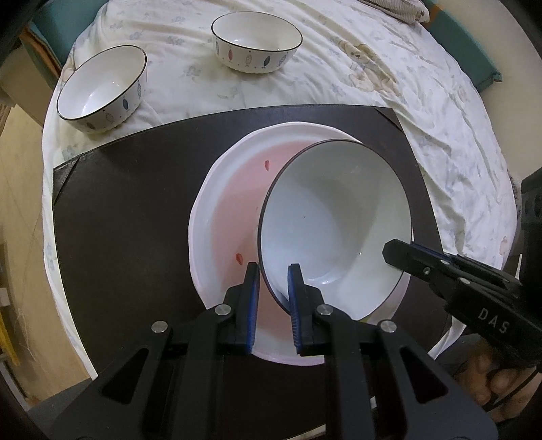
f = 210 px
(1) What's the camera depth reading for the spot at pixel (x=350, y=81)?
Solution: 255 mm
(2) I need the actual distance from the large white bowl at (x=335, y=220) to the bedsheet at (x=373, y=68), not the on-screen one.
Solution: 316 mm
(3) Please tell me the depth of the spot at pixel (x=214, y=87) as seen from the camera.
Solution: 200 mm
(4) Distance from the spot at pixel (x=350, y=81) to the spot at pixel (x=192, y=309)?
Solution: 358 mm
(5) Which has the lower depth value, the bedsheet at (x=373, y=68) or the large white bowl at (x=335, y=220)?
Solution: The large white bowl
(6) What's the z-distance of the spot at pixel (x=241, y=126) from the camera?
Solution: 197 mm
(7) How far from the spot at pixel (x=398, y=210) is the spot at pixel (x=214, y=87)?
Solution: 225 mm
